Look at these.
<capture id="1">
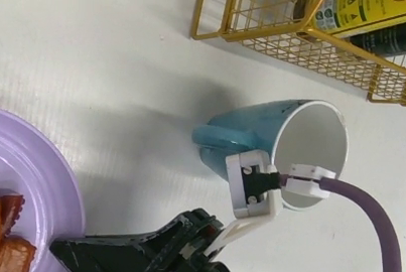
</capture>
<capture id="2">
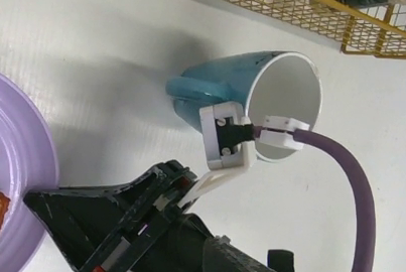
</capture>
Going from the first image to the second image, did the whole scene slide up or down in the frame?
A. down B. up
B
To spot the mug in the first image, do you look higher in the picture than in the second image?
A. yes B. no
B
